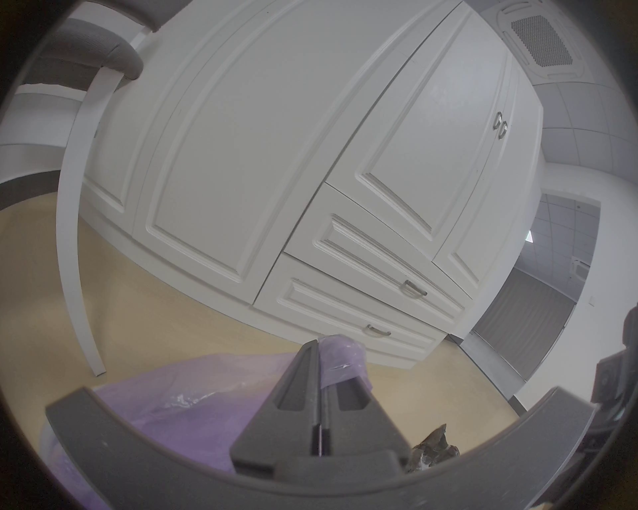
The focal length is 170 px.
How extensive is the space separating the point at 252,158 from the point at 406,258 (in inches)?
17.88

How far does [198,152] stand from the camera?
11.66 inches

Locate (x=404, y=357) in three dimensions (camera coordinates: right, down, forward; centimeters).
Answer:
(37.0, 43.9, 62.7)

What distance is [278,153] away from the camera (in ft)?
1.068

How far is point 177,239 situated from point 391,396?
83.5 centimetres

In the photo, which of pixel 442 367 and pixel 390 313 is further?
pixel 442 367

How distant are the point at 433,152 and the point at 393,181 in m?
0.154

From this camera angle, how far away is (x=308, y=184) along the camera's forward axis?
0.355 m

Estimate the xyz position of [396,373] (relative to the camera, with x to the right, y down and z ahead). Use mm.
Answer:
(342, 517, 623)

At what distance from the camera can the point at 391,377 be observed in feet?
1.932

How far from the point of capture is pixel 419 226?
426 millimetres

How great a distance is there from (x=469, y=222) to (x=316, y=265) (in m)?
0.514

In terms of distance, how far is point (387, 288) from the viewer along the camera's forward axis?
18.43 inches

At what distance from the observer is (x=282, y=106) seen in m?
0.289

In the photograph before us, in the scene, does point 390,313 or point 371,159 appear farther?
point 390,313

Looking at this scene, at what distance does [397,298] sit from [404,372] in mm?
481

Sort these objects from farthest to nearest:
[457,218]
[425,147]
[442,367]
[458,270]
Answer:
[442,367] > [458,270] > [457,218] > [425,147]

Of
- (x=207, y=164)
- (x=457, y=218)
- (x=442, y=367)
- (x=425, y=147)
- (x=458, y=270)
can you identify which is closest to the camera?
(x=207, y=164)

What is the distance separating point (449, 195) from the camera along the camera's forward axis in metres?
0.405

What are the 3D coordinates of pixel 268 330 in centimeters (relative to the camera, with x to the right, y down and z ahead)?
(-15.0, 22.6, 48.6)

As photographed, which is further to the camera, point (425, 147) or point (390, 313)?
point (390, 313)

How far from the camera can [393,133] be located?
334 mm

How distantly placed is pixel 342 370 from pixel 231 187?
39.1 cm
